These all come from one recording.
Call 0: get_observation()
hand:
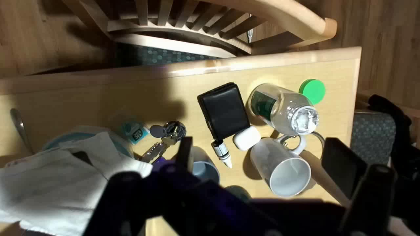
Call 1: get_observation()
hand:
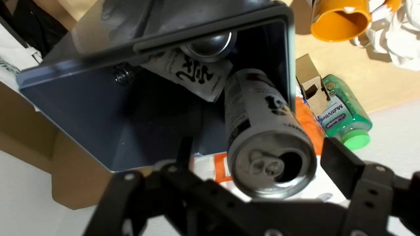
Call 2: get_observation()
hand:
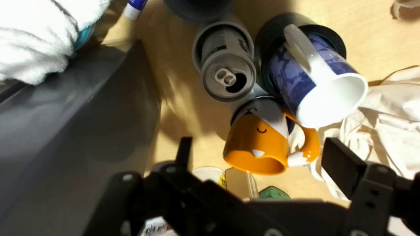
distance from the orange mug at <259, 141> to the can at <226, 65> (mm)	117
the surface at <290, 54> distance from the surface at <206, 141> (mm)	266
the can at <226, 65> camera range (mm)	215
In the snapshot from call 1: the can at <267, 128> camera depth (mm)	152
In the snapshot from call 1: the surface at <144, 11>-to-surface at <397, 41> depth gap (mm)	244
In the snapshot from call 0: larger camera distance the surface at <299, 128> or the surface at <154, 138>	surface at <154, 138>
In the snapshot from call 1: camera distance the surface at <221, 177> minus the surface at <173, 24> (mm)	316
